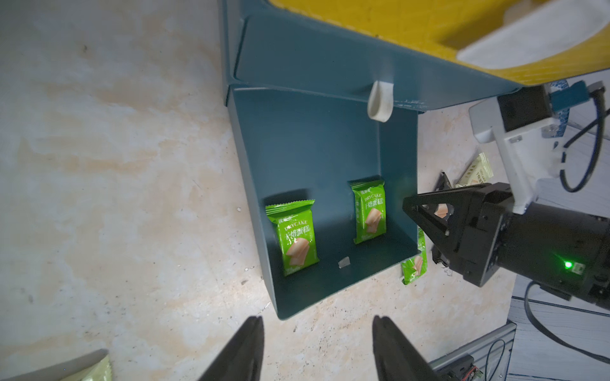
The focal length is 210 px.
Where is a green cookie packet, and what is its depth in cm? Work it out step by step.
Location: (291, 217)
Opposite edges: (289, 202), (300, 269)
Size in the image = √((300 - 289)² + (269 - 202)²) = 68 px
True size ≈ 7.1 cm
Depth = focal length · true size / size in the image = 210 · 7.1 / 68 = 21.9 cm
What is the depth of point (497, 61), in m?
0.087
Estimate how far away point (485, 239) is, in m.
0.158
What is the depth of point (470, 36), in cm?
7.7
